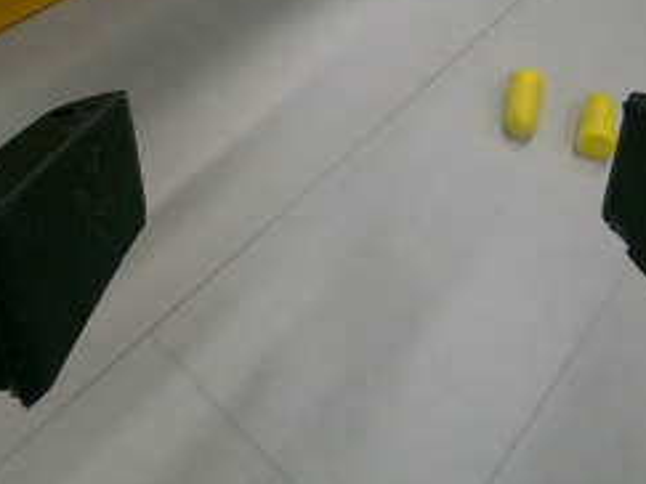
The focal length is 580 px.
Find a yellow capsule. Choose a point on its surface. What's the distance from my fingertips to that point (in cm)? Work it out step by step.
Where the fingertips would meet: pixel (360, 148), depth ≈ 10.8 cm
Yellow capsule: pixel (594, 144), depth ≈ 19.8 cm
Ahead = object depth − fingertip depth = 19.8 − 10.8 = 9.0 cm
Right of the fingertips ≈ 8.4 cm
Down from the fingertips ≈ -0.5 cm
Total distance = √(ahead² + right² + down²) = √(9.0² + 8.4² + (-0.5)²) = 12.3 cm
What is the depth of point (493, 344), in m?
0.165
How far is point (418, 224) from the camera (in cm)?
18.4
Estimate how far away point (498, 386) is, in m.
0.159
